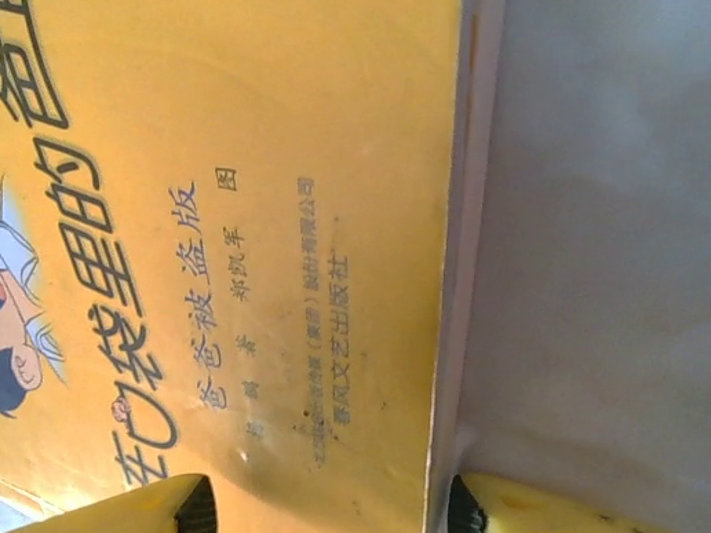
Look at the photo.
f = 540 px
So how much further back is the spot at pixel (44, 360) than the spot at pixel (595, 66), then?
4.8cm
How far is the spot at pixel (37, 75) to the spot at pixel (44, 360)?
6.2cm
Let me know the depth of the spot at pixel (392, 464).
8.7cm
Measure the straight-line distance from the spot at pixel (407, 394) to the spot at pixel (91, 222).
6.2cm
